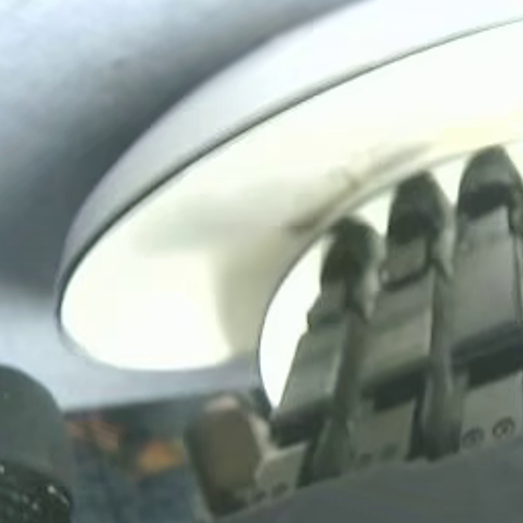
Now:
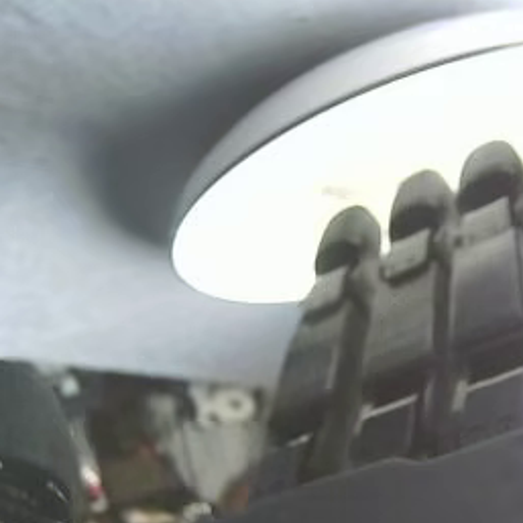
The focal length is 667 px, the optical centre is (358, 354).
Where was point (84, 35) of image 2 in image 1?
out of view
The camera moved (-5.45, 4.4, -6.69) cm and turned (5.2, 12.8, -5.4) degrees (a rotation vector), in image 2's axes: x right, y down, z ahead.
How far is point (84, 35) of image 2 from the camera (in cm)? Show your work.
Match in image 1: out of view, so can't triangulate
Depth ≈ 17.1 cm
